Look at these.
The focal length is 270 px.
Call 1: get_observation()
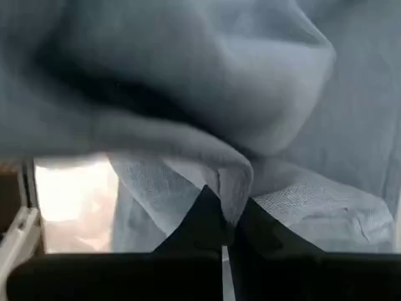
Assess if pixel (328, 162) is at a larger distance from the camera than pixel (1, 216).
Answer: no
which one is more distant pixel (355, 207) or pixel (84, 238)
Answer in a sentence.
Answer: Of pixel (355, 207) and pixel (84, 238), the one with the larger depth is pixel (84, 238).
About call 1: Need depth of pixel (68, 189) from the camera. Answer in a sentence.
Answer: Seen from the camera, pixel (68, 189) lies at a depth of 25.5 cm.
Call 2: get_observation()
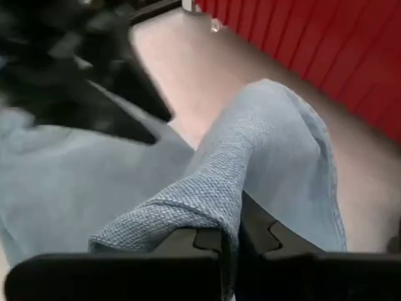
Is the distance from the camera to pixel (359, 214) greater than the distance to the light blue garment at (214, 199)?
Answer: yes
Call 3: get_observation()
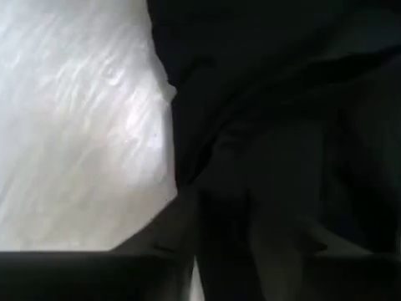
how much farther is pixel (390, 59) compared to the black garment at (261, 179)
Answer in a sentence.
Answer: From the viewpoint, pixel (390, 59) is farther than the black garment at (261, 179) by approximately 2.6 cm.
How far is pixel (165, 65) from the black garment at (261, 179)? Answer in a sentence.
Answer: The Euclidean distance from pixel (165, 65) to the black garment at (261, 179) measures 7.5 cm.
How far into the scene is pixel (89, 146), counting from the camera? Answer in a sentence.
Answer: Pixel (89, 146) has a depth from the camera of 12.7 cm.
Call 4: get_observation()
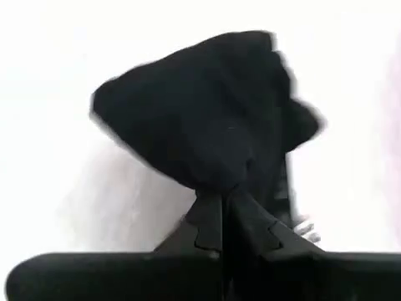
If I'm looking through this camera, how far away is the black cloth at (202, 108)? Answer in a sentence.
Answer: From where the picture was taken, the black cloth at (202, 108) is about 10.3 cm away.
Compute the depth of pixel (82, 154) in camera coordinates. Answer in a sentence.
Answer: The scene depth at pixel (82, 154) is 19.9 cm.
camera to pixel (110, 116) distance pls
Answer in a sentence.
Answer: From where the picture was taken, pixel (110, 116) is about 9.5 cm away.
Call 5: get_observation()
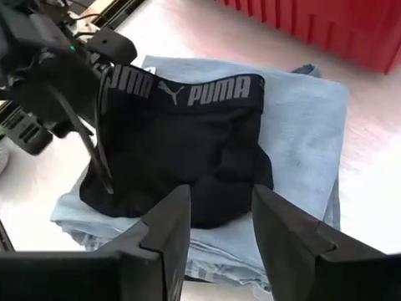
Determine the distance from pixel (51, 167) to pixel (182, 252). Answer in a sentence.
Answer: Taking depth into account, pixel (51, 167) and pixel (182, 252) are 53.8 cm apart.
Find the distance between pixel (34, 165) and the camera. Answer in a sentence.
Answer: The distance from the camera to pixel (34, 165) is 55.1 cm.
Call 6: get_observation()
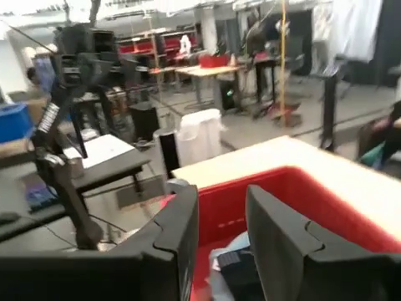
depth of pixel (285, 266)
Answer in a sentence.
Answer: The distance between the lens and pixel (285, 266) is 6.8 cm.
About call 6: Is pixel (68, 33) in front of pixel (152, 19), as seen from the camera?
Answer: yes
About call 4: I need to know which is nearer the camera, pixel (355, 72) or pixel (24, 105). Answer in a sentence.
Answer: Of pixel (355, 72) and pixel (24, 105), nearest the camera position is pixel (24, 105).
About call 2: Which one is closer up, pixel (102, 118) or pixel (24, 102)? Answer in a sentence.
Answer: Of pixel (102, 118) and pixel (24, 102), nearest the camera position is pixel (24, 102).
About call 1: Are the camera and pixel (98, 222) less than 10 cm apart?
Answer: no
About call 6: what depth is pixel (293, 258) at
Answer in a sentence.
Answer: The range from the camera to pixel (293, 258) is 6.4 cm.
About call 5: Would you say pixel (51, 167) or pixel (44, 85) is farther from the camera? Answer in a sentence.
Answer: Of pixel (51, 167) and pixel (44, 85), the camera is farther from pixel (51, 167).
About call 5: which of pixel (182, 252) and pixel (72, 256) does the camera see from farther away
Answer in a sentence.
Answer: In terms of distance to the camera, between pixel (182, 252) and pixel (72, 256) the larger belongs to pixel (182, 252).
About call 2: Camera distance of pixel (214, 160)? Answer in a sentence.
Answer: The photo places pixel (214, 160) at a depth of 9.8 cm.
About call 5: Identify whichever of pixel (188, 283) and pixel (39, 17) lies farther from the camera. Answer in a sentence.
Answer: Of pixel (188, 283) and pixel (39, 17), the one with the larger depth is pixel (188, 283).
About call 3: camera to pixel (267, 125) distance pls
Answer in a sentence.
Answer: From the look of it, pixel (267, 125) is 14.0 cm from the camera.
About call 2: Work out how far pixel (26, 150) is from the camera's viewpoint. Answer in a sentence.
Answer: Measured from the camera, pixel (26, 150) is 35.9 cm away.
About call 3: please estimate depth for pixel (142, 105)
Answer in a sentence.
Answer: The depth of pixel (142, 105) is 13.5 cm.
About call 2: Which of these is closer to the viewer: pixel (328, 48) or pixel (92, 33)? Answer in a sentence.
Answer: Of pixel (328, 48) and pixel (92, 33), the lower depth value goes to pixel (92, 33).
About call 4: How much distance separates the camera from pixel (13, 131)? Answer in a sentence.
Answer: Looking through the camera, pixel (13, 131) is about 19.3 cm away.
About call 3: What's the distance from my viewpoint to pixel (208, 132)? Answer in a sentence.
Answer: From the look of it, pixel (208, 132) is 13.1 cm from the camera.
